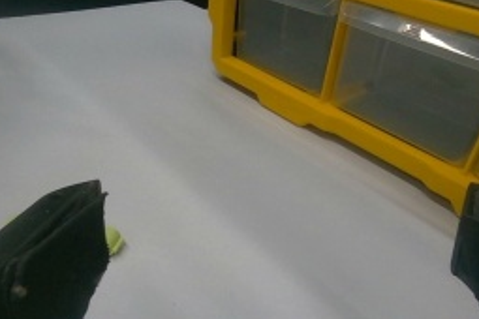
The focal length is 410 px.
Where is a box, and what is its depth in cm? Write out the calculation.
Position in the image: (419, 83)
Edges: (385, 130), (431, 27)
Size in the image = √((431 - 385)² + (130 - 27)²) = 113 px
Actual size ≈ 7.8 cm
Depth = focal length · actual size / size in the image = 410 · 7.8 / 113 = 28.3 cm
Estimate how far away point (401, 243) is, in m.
0.244
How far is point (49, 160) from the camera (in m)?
0.283
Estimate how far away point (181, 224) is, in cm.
24.2
